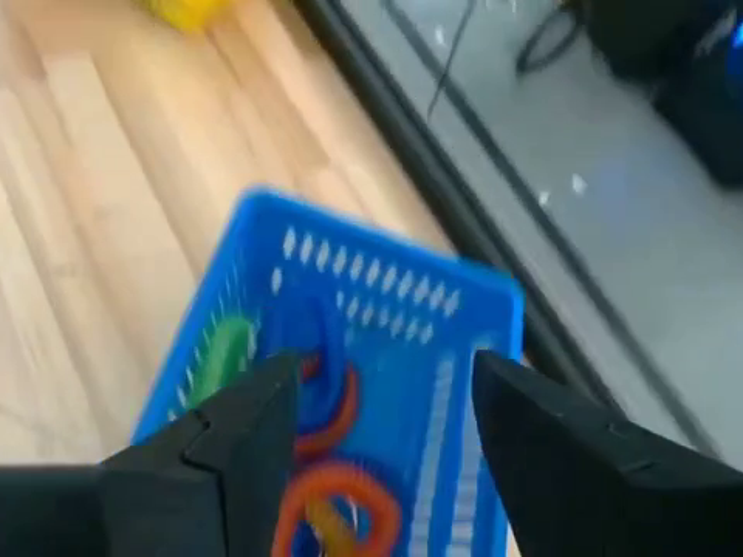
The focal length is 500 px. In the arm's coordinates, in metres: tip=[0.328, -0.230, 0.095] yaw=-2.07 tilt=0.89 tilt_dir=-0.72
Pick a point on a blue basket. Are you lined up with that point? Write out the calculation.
Blue basket: at (431, 308)
Going straight down, the gripper lands at: (305, 450)
Gap right in the image ≈ 0.044 m
Gap up in the image ≈ 0.053 m
Image right, in the arm's axes = (cos(yaw), sin(yaw)) = (cos(-2.07), sin(-2.07)) = (-0.479, -0.878)
Image up, in the arm's axes = (-sin(yaw), cos(yaw)) = (0.878, -0.479)
Move = gap right × image right + gap up × image up = 0.044 × (-0.479, -0.878) + 0.053 × (0.878, -0.479) = (0.025, -0.064) m
New position = tip + move = (0.328, -0.230) + (0.025, -0.064) = (0.353, -0.294) m
Distance to move = √(0.025² + (-0.064)²) = 0.069 m
Lined up (within 0.02 m)? 0.069 ≥ 0.02, so no
